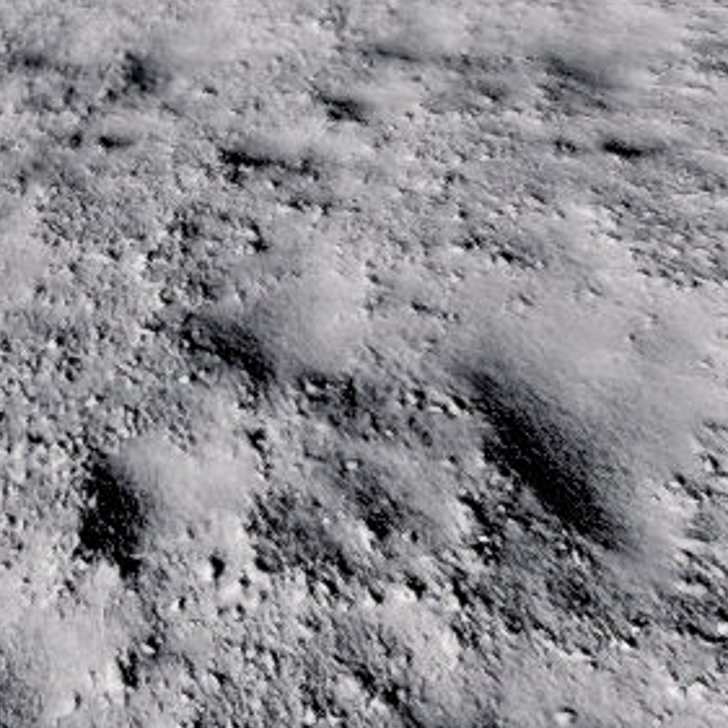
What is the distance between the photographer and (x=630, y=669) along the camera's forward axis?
10.7ft

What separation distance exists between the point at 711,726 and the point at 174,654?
1.88m

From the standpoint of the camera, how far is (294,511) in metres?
3.88

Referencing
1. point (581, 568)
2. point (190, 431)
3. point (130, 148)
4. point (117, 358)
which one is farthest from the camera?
point (130, 148)

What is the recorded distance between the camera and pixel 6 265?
556 cm

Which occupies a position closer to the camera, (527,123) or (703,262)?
(703,262)

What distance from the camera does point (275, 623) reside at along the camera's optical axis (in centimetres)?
351

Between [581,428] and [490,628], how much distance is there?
107 cm

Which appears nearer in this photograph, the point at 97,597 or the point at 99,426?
the point at 97,597

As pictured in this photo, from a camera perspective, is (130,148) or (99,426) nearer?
(99,426)

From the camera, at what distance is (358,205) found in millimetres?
5642

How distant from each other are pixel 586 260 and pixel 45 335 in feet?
10.7

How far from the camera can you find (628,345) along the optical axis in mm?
4404

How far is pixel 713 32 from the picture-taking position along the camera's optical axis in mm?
7004

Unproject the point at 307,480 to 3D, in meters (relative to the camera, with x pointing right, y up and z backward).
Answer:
(-0.28, -0.50, -4.00)

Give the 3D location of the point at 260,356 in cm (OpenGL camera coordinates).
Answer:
(-59, 6, -464)

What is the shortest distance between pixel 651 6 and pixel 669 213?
3.45 m

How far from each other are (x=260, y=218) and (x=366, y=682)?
3.24 meters

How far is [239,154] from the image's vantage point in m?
6.38

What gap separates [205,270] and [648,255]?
2663mm

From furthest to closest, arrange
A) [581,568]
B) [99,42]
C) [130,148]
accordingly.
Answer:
[99,42] > [130,148] > [581,568]

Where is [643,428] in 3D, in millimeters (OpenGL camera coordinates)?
(1232, -247, -4019)

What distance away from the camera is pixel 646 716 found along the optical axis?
3162 mm
